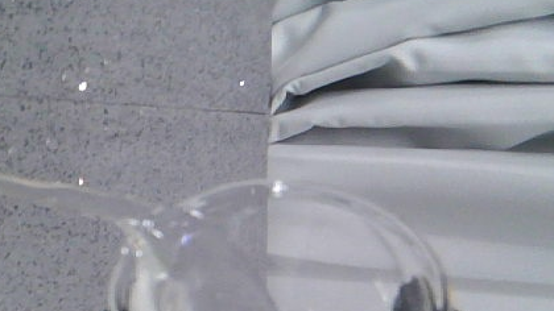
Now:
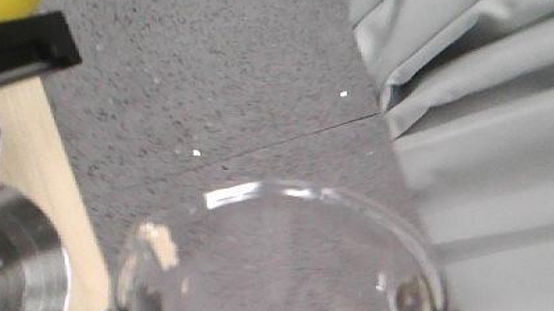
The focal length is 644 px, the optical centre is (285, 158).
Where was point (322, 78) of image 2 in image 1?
[228, 60]
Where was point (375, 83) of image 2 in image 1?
[273, 84]
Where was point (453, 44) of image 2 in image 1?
[358, 75]
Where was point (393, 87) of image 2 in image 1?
[288, 94]
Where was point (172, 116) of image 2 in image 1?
[71, 40]
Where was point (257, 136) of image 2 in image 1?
[150, 92]
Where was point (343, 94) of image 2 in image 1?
[241, 83]
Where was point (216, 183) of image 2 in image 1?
[92, 125]
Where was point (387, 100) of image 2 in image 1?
[278, 104]
